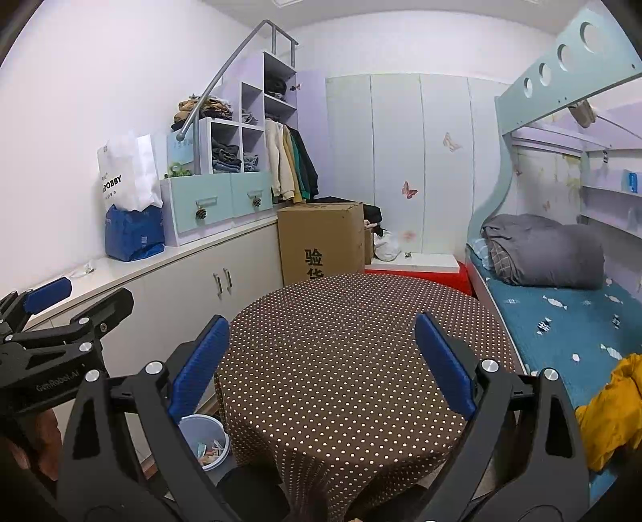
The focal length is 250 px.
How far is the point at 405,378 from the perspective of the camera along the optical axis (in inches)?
12.37

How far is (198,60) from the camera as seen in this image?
3.779 feet

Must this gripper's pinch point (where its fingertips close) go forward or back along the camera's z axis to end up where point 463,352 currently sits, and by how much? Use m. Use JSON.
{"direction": "back", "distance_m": 0.053}

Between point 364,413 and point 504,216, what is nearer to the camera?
point 364,413

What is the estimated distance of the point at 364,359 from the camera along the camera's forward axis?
0.372 metres

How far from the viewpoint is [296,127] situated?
187.0cm

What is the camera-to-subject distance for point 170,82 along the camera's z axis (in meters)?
1.017

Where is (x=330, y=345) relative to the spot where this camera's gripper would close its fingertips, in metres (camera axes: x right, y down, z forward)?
(0.014, 0.134, 0.286)

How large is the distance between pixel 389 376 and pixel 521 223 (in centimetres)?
163.6

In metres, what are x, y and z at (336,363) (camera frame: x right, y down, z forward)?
(0.023, 0.184, 0.364)

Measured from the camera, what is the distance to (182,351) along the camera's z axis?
7.7 cm

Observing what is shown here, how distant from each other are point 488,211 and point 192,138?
2.011 metres

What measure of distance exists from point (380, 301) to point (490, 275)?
1.109m

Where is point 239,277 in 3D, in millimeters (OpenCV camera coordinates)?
(-408, 144, 1168)

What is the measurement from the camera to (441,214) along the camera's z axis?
1750mm

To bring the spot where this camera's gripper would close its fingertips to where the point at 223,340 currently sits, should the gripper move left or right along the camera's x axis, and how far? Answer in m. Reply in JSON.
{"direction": "left", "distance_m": 0.046}

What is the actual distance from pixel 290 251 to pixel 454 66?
1923 millimetres

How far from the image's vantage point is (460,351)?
0.076 metres

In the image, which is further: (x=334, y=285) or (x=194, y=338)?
(x=194, y=338)

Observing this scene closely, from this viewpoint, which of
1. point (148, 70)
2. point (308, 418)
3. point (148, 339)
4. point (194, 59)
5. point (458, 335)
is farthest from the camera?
point (194, 59)

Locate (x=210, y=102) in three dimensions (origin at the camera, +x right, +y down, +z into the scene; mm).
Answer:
(-583, -758, 1035)

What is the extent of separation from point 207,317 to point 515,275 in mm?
1546

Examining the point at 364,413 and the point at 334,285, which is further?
the point at 334,285

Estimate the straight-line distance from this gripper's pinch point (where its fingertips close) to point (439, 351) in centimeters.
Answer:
6.4

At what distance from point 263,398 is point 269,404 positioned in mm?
16

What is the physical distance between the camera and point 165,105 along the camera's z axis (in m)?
1.037

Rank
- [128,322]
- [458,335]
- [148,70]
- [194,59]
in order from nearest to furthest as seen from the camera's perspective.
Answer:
[458,335], [128,322], [148,70], [194,59]
